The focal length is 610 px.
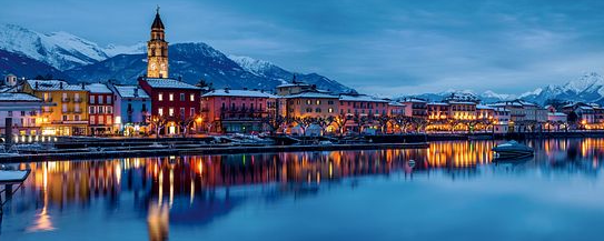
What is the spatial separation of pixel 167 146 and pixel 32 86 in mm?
23384

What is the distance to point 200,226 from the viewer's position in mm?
23537

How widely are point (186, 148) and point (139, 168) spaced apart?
1514 centimetres

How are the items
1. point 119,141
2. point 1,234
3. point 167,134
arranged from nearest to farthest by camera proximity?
point 1,234
point 119,141
point 167,134

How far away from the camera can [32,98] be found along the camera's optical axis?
67.8 meters

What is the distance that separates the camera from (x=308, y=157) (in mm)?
60340

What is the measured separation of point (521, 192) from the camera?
36.9 m

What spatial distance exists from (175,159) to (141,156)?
3.67 m

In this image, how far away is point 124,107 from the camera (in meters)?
76.6

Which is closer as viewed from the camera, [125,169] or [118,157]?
[125,169]

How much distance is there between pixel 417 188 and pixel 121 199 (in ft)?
59.9

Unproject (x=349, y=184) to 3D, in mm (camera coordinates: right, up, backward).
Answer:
(3007, -4065, -38627)

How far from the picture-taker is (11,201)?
27.2 m

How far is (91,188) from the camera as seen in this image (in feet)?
108

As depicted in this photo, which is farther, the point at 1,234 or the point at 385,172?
the point at 385,172

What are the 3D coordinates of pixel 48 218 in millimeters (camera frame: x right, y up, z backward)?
(-9993, -3855, -23906)

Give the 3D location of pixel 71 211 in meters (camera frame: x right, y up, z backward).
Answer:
(-9.77, -3.87, -25.75)

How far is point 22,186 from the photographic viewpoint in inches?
1255

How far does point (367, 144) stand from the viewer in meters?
74.6

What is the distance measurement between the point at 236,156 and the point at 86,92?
2551 centimetres

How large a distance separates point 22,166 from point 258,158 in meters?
20.7

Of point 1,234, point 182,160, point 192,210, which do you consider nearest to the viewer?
point 1,234
